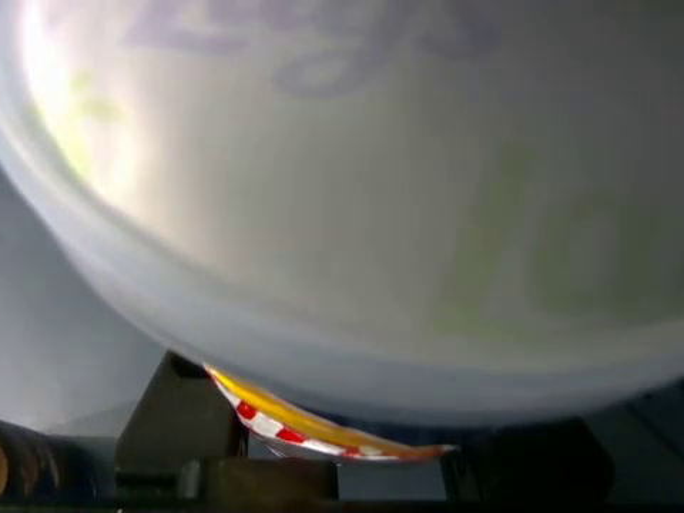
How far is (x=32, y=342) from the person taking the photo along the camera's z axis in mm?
234

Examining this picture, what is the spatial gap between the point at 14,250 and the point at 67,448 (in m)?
0.121

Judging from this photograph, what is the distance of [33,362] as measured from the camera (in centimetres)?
22.9

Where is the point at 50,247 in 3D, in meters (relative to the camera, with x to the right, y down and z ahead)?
(-0.169, -0.005, 0.262)

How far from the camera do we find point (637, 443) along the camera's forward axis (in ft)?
0.793

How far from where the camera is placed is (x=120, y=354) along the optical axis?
0.772ft

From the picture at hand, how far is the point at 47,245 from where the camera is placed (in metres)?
0.262

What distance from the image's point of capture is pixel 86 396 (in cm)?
22.4

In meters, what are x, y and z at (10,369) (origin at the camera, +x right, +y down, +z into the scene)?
(-0.167, 0.057, 0.226)

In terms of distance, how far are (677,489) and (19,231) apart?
0.363m

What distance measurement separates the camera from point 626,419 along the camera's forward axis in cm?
24.6

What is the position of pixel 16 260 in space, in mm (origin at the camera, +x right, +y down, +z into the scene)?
(-186, 2, 256)

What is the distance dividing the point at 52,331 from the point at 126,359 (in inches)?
1.76

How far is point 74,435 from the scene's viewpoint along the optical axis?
21.4 centimetres

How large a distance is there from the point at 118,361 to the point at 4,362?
0.191 feet

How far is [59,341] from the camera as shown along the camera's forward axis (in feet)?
0.773
